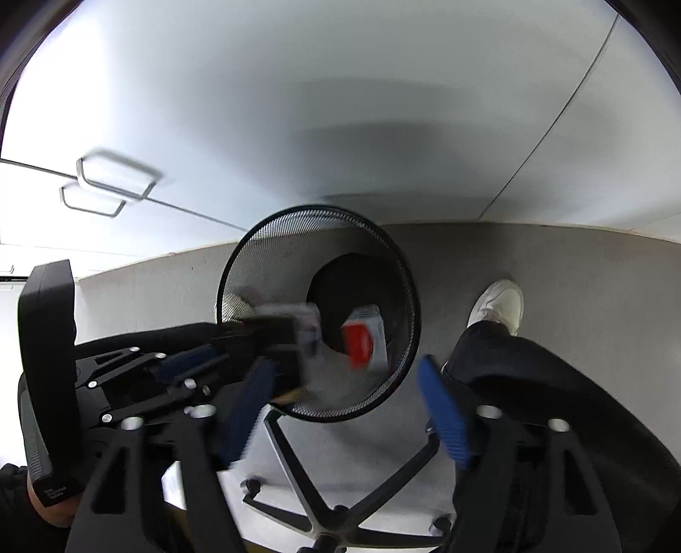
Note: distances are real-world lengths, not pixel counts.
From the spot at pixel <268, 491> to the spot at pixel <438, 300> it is 808mm.
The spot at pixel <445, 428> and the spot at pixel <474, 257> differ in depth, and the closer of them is the spot at pixel <445, 428>.
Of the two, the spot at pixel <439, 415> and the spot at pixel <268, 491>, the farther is the spot at pixel <268, 491>.
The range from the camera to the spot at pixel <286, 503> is 663mm.
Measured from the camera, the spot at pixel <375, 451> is 591mm away.
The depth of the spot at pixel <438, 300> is 516mm.
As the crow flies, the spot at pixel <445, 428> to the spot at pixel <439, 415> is 7mm.
